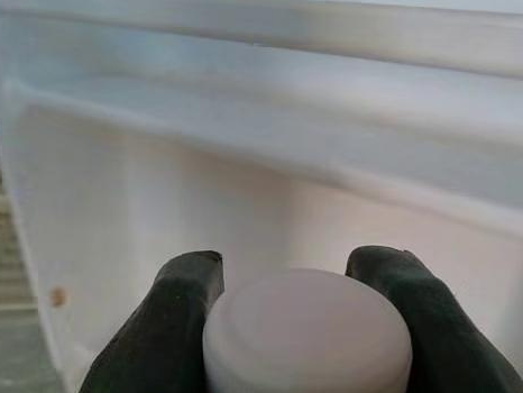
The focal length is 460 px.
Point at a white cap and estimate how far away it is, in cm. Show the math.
Pixel: (306, 348)
Edge pixels: (208, 382), (406, 382)
Apparent size = 406 − 208 = 198 px
Actual size ≈ 2.6 cm
Distance = focal length × actual size / apparent size = 460 × 2.6 / 198 = 6.0 cm
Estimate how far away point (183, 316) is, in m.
0.066
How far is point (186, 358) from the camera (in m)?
0.060
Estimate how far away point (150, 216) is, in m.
0.338
